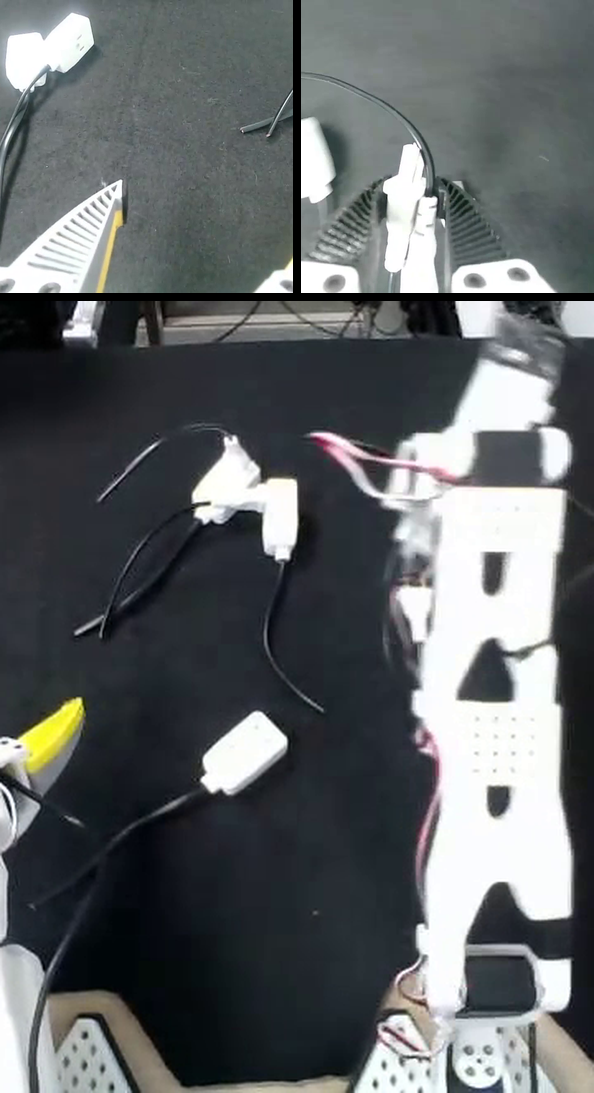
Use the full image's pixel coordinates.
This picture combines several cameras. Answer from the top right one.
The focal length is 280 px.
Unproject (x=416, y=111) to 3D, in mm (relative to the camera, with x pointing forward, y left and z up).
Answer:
(198, 23, 25)

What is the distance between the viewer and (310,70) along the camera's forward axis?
20.4 centimetres

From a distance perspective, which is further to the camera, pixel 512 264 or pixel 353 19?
pixel 353 19

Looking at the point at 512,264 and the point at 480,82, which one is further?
the point at 480,82

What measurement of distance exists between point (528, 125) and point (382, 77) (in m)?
0.108

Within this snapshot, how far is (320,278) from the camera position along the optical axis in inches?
2.73

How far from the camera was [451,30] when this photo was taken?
0.192 m

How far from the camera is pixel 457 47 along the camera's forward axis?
0.193 metres

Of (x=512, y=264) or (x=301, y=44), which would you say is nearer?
(x=512, y=264)

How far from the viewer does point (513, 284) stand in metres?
0.076

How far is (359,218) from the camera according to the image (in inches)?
3.68

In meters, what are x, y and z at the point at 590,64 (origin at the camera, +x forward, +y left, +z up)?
(0.185, -0.092, 0.053)

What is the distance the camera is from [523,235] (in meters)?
0.196

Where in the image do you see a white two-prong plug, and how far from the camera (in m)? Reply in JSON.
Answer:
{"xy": [409, 211], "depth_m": 0.115}

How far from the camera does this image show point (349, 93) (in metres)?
0.201

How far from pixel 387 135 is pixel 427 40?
74 mm

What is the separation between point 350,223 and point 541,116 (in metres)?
0.145

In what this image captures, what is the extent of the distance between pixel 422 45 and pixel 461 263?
0.511 ft
